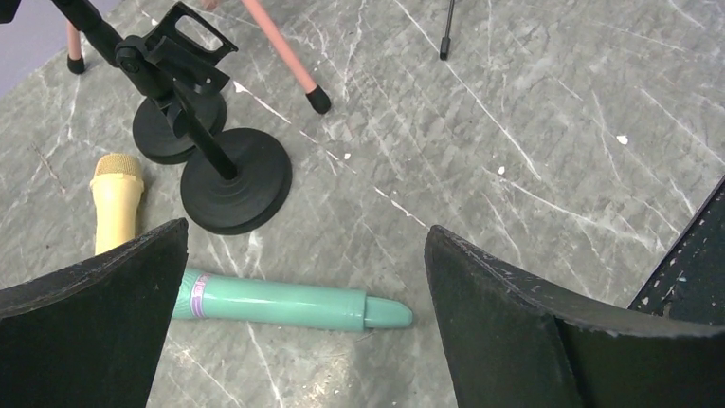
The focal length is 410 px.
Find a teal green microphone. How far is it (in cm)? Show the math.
Pixel: (215, 296)
Endpoints: (292, 325), (295, 285)
Apparent span = √((295 − 292)² + (325 − 285)²) = 40 px
True span ≈ 3.1 cm
Depth = focal length × true span / apparent span = 410 × 3.1 / 40 = 31.8 cm
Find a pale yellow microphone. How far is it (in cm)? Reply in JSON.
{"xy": [117, 184], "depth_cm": 39.7}
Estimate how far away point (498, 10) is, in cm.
44.7
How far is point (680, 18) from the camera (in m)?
0.396
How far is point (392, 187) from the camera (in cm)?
38.1
